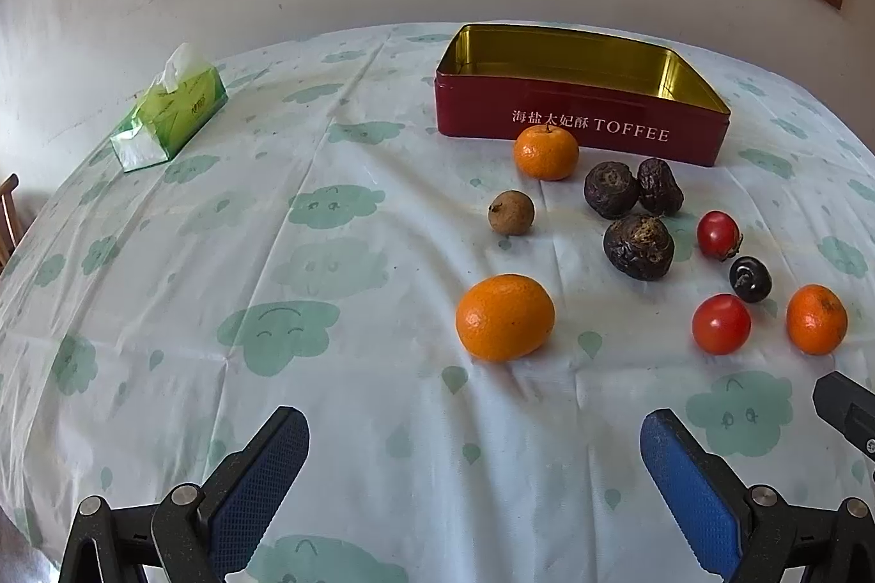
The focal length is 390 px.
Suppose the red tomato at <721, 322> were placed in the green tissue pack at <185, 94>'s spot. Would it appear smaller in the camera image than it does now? yes
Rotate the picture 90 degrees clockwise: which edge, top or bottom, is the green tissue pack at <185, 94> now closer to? top
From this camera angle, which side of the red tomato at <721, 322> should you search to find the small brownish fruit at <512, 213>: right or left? left
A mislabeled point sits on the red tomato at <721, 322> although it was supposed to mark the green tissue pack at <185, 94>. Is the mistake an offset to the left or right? right
